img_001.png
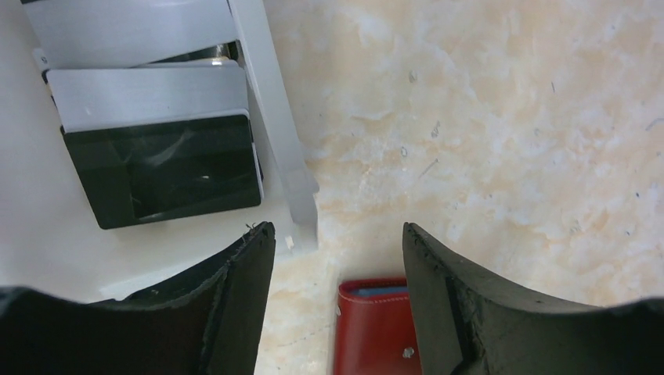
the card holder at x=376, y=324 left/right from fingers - 1.0 inches to the right.
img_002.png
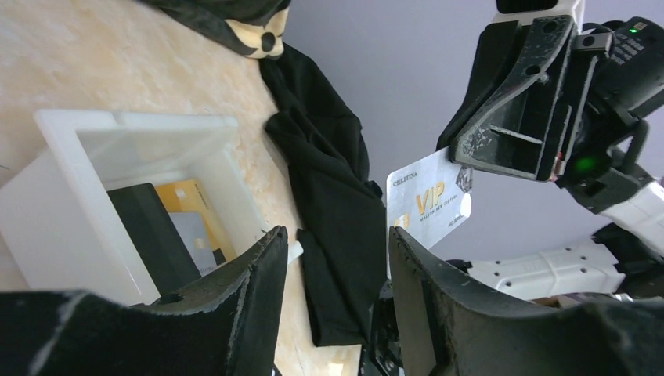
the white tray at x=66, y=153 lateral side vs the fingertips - Left.
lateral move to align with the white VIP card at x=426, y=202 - 1.8 inches to the right.
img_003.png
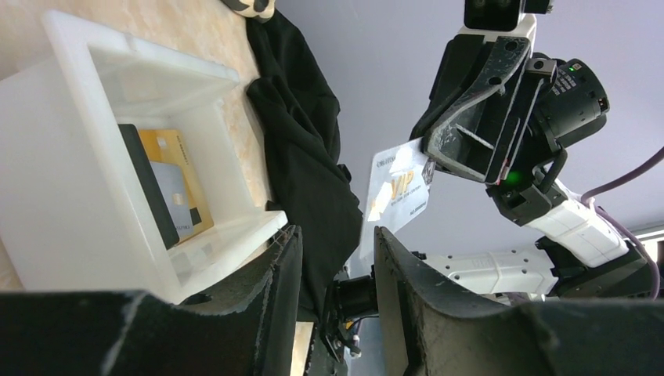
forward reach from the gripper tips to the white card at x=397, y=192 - 1.3 inches.
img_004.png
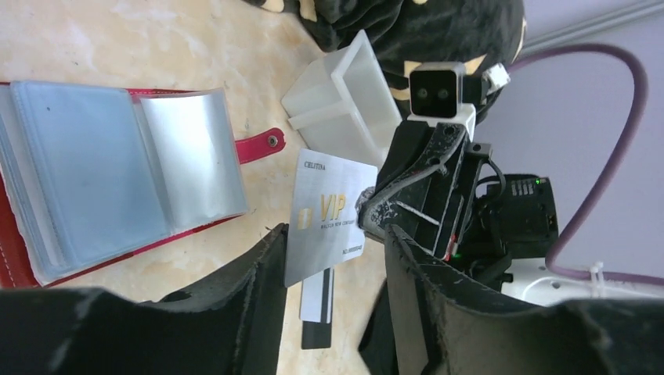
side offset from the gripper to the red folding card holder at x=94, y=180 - 5.2 inches to the left.
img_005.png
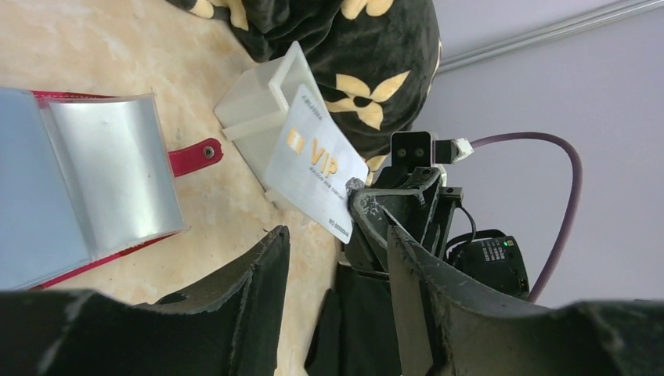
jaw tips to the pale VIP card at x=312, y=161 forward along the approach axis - 1.5 inches.
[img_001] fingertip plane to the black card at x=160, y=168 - 1.5 inches.
